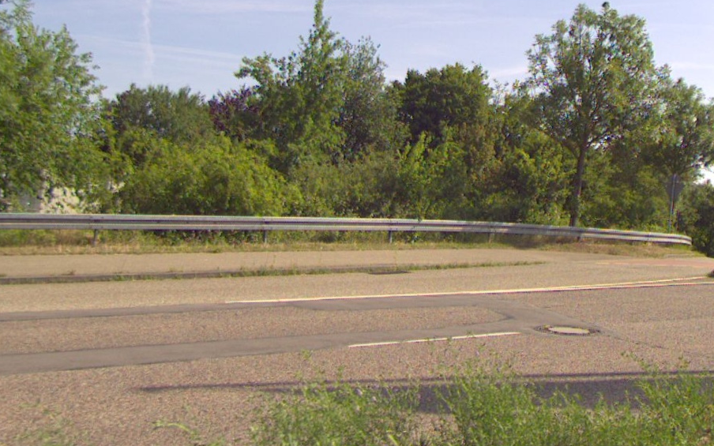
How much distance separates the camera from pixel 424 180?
27145mm

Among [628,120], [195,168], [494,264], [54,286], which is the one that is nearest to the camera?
[54,286]

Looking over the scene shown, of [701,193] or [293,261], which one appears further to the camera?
[701,193]

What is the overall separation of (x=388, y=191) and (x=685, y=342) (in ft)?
56.2

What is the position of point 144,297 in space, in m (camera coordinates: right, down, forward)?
(-2.78, 0.95, 10.34)

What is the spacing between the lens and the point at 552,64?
89.9 feet

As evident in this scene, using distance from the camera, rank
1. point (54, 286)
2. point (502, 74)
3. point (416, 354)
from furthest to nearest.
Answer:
1. point (502, 74)
2. point (54, 286)
3. point (416, 354)

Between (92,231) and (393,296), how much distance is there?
8697 millimetres

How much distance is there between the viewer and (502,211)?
27321 mm

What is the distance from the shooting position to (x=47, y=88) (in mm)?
20670

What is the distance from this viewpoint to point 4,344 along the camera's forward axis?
6935mm

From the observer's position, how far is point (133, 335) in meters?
7.62

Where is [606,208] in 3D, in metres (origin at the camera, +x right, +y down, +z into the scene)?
(10.71, -0.60, 32.90)

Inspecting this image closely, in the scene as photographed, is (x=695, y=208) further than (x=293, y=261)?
Yes

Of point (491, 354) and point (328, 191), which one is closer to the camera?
point (491, 354)

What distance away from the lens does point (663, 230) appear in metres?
29.8

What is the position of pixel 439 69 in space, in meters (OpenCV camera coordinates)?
(7.59, -13.45, 70.52)

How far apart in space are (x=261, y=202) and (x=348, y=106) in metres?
28.9

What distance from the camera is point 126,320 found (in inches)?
329

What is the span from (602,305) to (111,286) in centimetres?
706

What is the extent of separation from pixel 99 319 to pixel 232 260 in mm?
6557

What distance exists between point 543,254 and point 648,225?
45.4ft

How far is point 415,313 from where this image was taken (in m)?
9.38
